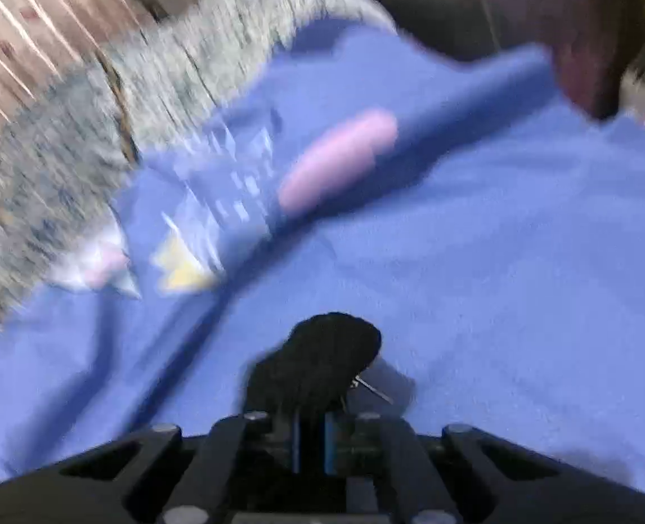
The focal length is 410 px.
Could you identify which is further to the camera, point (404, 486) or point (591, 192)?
point (591, 192)

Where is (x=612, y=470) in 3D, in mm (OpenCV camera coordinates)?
(133, 91, 140)

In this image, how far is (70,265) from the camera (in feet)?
1.116

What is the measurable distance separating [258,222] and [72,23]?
101.3 cm

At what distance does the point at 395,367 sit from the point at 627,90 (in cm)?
30.7

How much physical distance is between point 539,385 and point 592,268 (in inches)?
2.99

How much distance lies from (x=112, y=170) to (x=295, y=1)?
10.63 inches

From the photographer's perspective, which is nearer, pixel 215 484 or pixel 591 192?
pixel 215 484

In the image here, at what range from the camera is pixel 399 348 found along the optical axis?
221mm

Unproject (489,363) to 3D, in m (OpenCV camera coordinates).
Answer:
(0.085, 0.050, 0.196)

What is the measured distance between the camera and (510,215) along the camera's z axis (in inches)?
9.50

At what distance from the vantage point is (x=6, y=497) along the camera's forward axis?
0.152ft

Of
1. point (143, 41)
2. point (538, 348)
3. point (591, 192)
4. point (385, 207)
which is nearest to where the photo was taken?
point (538, 348)

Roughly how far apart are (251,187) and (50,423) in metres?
0.254

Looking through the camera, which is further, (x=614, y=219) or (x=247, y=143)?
(x=247, y=143)

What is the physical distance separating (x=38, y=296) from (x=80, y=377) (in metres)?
0.090

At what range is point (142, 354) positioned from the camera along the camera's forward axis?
29.6 cm

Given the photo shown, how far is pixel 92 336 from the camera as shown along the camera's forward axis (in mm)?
313

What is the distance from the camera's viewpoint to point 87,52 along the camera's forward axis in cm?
89.3

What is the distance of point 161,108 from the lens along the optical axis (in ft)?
1.317

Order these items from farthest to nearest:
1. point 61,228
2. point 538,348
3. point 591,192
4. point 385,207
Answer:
point 61,228 > point 385,207 > point 591,192 > point 538,348

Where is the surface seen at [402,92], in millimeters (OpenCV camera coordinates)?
(59, -127, 293)

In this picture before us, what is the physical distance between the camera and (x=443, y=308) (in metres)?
0.225
